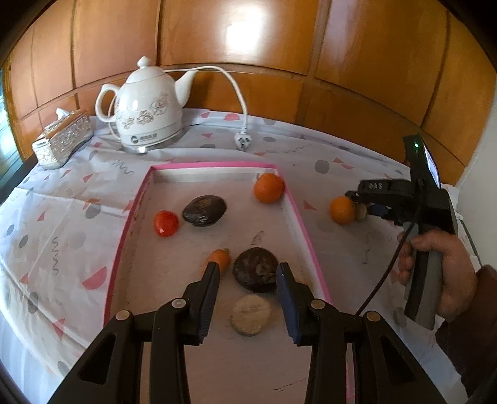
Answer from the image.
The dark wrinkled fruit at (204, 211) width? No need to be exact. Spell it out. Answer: four centimetres
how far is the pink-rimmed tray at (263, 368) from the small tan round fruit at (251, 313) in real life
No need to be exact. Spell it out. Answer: five centimetres
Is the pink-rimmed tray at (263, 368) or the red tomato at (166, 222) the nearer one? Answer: the pink-rimmed tray
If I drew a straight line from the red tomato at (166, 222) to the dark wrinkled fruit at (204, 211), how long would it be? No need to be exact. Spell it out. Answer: four centimetres
